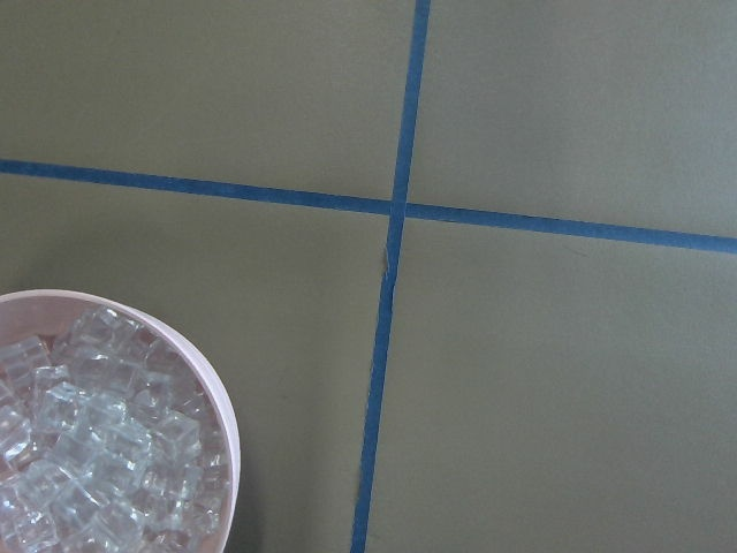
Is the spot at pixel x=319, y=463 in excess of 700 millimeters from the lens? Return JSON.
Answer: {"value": false}
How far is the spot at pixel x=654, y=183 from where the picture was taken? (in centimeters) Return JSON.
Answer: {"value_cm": 36.3}
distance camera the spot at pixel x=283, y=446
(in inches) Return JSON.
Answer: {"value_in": 14.6}
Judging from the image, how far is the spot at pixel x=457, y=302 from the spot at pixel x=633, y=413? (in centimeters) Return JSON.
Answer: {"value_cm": 14.1}
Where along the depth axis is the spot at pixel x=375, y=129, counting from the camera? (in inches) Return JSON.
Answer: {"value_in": 14.6}
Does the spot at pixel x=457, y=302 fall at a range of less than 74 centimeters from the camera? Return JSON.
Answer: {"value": true}
